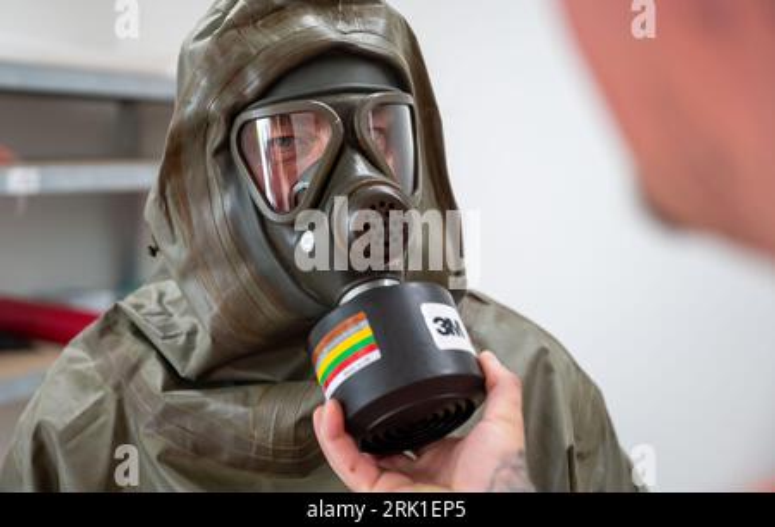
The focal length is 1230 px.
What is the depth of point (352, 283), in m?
0.820
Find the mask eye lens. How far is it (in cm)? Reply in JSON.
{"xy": [285, 154], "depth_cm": 86.7}
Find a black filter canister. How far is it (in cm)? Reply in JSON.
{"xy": [398, 365], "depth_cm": 74.9}
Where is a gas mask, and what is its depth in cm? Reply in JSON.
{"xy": [359, 247], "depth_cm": 81.4}
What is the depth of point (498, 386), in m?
0.780
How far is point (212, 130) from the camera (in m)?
0.902
